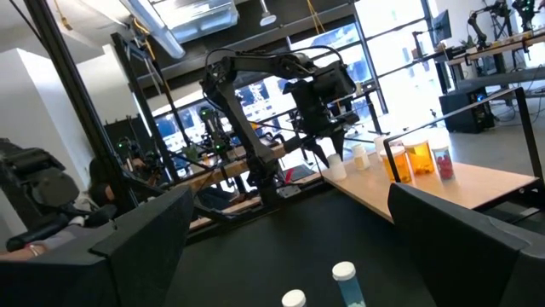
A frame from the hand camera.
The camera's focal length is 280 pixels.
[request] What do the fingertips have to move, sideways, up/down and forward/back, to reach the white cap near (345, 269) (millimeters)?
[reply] right: 77 mm; down: 187 mm; forward: 162 mm
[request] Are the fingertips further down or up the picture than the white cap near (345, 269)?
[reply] up
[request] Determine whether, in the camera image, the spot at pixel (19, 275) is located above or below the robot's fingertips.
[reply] below
